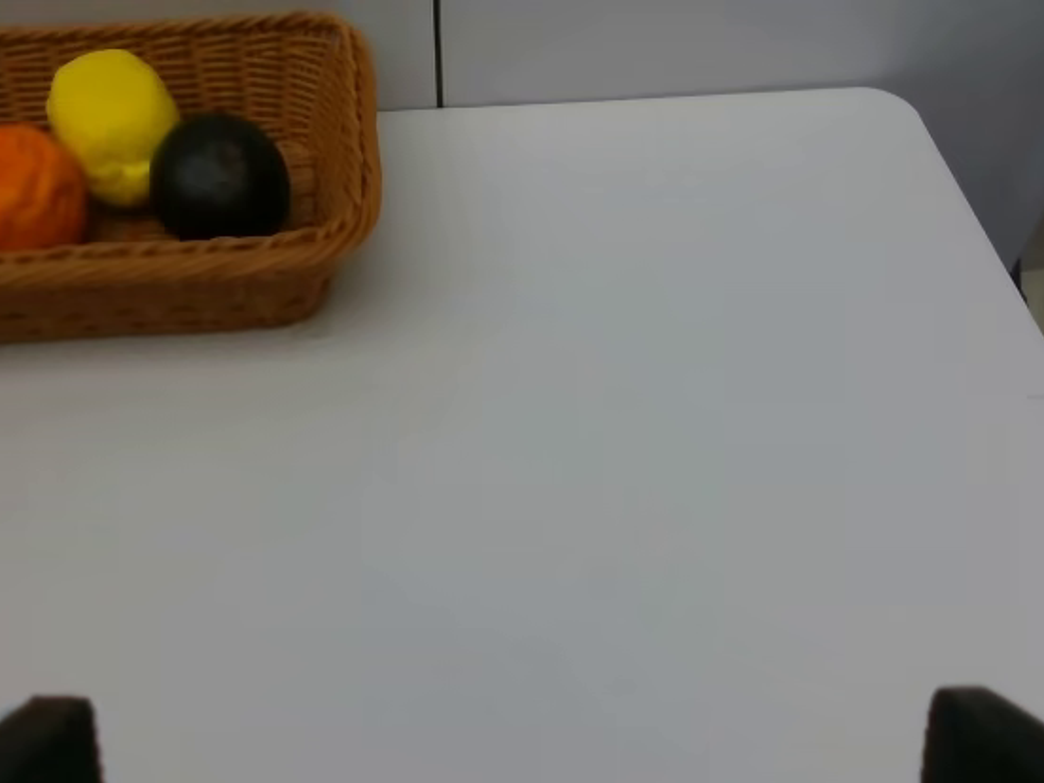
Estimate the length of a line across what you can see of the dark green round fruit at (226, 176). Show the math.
True size ≈ 6.1 cm
Endpoints: (152, 176), (288, 176)
Apparent size = 288 − 152 = 136 px
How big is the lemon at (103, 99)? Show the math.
True size ≈ 6.4 cm
Endpoints: (77, 59), (149, 170)
Apparent size = √((149 − 77)² + (170 − 59)²) = 132 px
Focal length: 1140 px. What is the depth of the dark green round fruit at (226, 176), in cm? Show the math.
Depth = focal length × true size ÷ apparent size = 1140 × 6.1 ÷ 136 = 51.1 cm
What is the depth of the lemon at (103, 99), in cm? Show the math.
Depth = focal length × true size ÷ apparent size = 1140 × 6.4 ÷ 132 = 55.3 cm
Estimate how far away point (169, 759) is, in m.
0.389
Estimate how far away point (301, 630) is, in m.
0.422
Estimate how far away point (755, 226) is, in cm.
58.2
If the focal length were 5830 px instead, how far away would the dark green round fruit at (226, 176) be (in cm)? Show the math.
Depth = focal length × true size ÷ apparent size = 5830 × 6.1 ÷ 136 = 261.5 cm
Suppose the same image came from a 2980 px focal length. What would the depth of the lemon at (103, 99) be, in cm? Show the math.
Depth = focal length × true size ÷ apparent size = 2980 × 6.4 ÷ 132 = 144.5 cm
